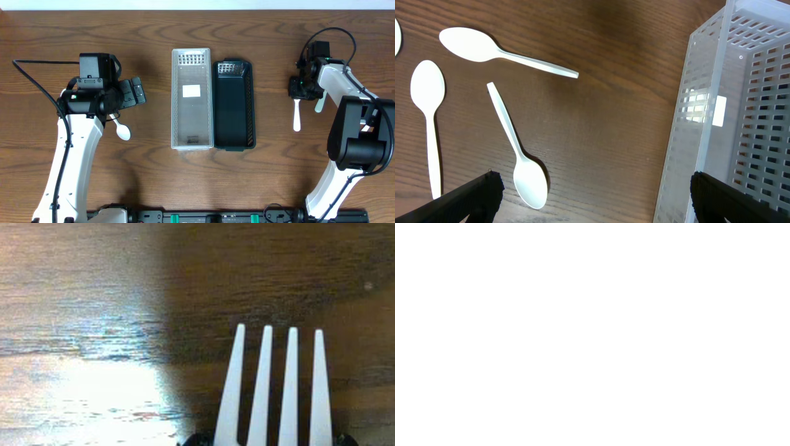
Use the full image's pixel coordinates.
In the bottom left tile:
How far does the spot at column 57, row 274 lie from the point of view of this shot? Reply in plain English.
Approximately 0.093 m.

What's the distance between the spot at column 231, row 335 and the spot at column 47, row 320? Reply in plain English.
About 0.038 m apart.

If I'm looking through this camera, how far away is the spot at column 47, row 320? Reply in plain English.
I'd say 0.097 m.

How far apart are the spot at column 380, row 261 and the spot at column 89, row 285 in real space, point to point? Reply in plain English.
roughly 0.058 m

